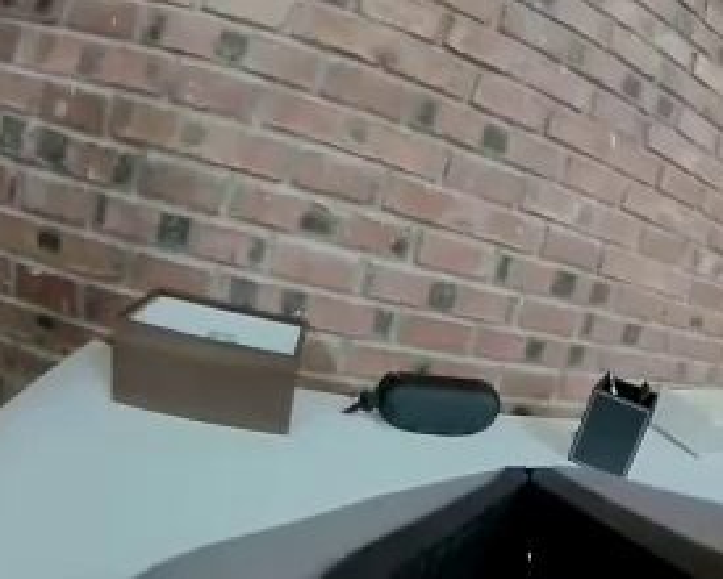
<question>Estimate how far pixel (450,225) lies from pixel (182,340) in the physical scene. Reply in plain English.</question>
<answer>The distance of pixel (182,340) from pixel (450,225) is about 350 mm.</answer>
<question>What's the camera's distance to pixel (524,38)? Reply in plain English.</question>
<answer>From the lens, pixel (524,38) is about 469 mm away.</answer>
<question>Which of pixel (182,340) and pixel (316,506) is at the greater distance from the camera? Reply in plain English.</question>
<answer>Measured from the camera, the farther of pixel (182,340) and pixel (316,506) is pixel (182,340).</answer>
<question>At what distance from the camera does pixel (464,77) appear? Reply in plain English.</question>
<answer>Pixel (464,77) lies at roughly 484 mm from the camera.</answer>
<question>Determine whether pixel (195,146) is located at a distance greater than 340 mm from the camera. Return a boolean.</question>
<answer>True</answer>
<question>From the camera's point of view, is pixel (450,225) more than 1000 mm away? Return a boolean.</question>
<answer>False</answer>
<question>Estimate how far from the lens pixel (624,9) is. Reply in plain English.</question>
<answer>The estimated depth of pixel (624,9) from the camera is 452 mm.</answer>
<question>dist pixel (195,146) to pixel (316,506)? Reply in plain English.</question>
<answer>The Euclidean distance from pixel (195,146) to pixel (316,506) measures 424 mm.</answer>
